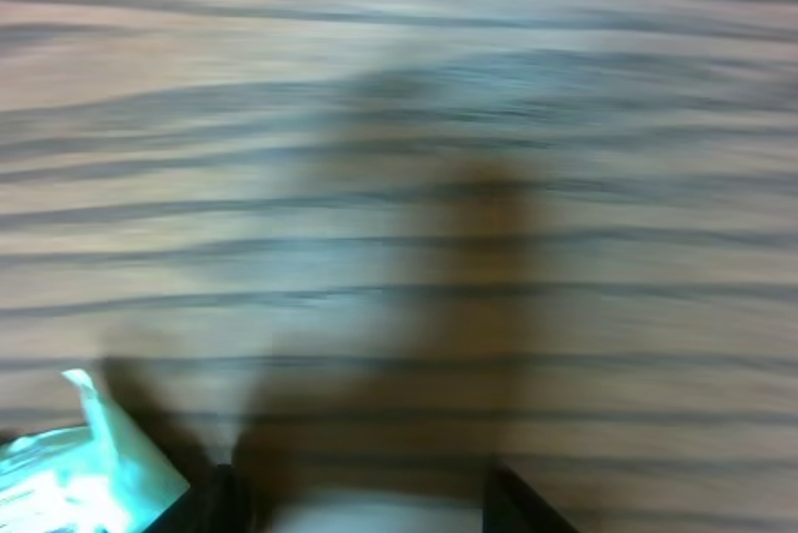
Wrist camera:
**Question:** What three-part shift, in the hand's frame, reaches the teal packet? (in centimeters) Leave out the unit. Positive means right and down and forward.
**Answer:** [-6.1, +0.2, -0.2]

